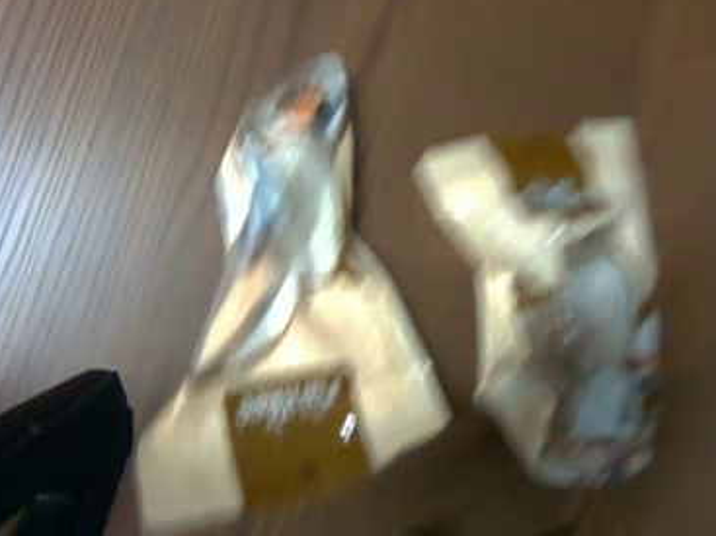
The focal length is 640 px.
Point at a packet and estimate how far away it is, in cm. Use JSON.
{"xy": [533, 197], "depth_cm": 37.9}
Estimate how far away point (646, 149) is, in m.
0.44
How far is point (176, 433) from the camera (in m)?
0.31
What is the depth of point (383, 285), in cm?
36.0
